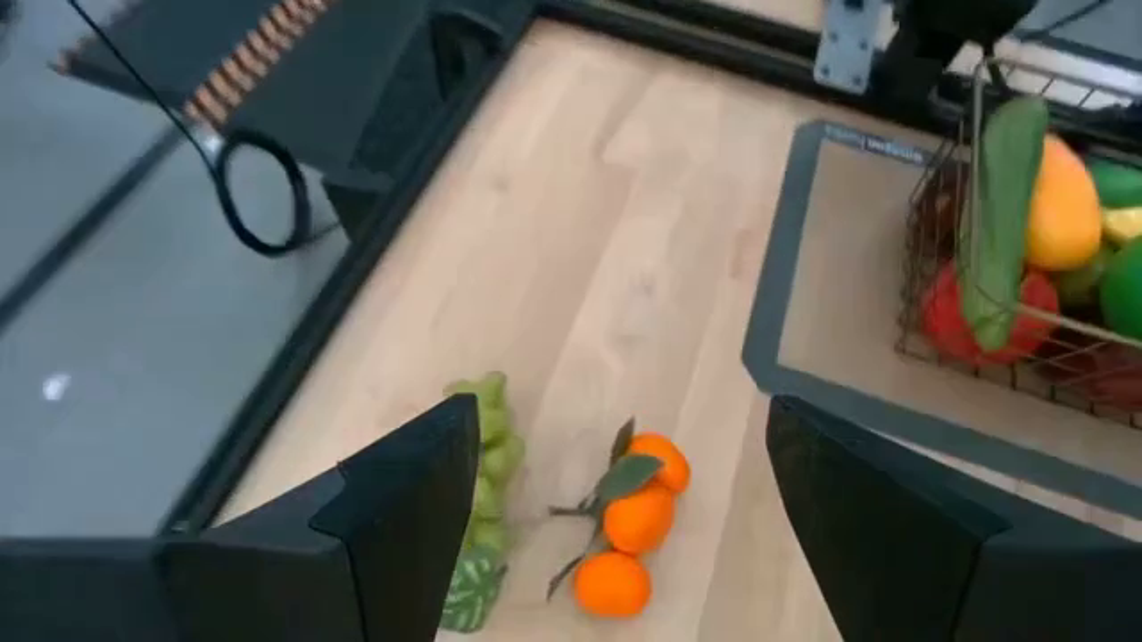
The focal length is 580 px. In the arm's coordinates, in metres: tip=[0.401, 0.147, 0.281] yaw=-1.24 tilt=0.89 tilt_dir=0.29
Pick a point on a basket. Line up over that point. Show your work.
Basket: at (1067, 362)
Spot straight below the gripper: (568, 594)
Offset right in the picture: about 0.342 m
Offset up in the picture: about 0.144 m
Picture right, in the arm's axes = (cos(yaw), sin(yaw)) = (cos(-1.24), sin(-1.24)) = (0.325, -0.946)
Picture up, in the arm's axes = (-sin(yaw), cos(yaw)) = (0.946, 0.325)
Move = offset right * picture right + offset up * picture up = 0.342 * (0.325, -0.946) + 0.144 * (0.946, 0.325) = (0.247, -0.277) m
Target = tip + move = (0.401, 0.147) + (0.247, -0.277) = (0.648, -0.130) m
Length of the move = sqrt(0.247^2 + (-0.277)^2) = 0.371 m
Lined up to begin with (within 0.02 m)? 0.371 >= 0.02, so no
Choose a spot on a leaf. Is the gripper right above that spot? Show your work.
Leaf: at (632, 471)
Spot straight below the gripper: (568, 594)
Offset right in the picture: about 0.034 m
Offset up in the picture: about 0.060 m
Picture right, in the arm's axes = (cos(yaw), sin(yaw)) = (cos(-1.24), sin(-1.24)) = (0.325, -0.946)
Picture up, in the arm's axes = (-sin(yaw), cos(yaw)) = (0.946, 0.325)
Move = offset right * picture right + offset up * picture up = 0.034 * (0.325, -0.946) + 0.060 * (0.946, 0.325) = (0.068, -0.013) m
Target = tip + move = (0.401, 0.147) + (0.068, -0.013) = (0.469, 0.134) m
Length of the move = sqrt(0.068^2 + (-0.013)^2) = 0.069 m
Lined up (within 0.02 m)? 0.069 >= 0.02, so no
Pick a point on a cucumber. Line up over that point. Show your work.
Cucumber: at (989, 257)
Spot straight below the gripper: (568, 594)
Offset right in the picture: about 0.251 m
Offset up in the picture: about 0.177 m
Picture right, in the arm's axes = (cos(yaw), sin(yaw)) = (cos(-1.24), sin(-1.24)) = (0.325, -0.946)
Picture up, in the arm's axes = (-sin(yaw), cos(yaw)) = (0.946, 0.325)
Move = offset right * picture right + offset up * picture up = 0.251 * (0.325, -0.946) + 0.177 * (0.946, 0.325) = (0.249, -0.180) m
Target = tip + move = (0.401, 0.147) + (0.249, -0.180) = (0.650, -0.033) m
Length of the move = sqrt(0.249^2 + (-0.180)^2) = 0.307 m
Lined up to begin with (within 0.02 m)? 0.307 >= 0.02, so no
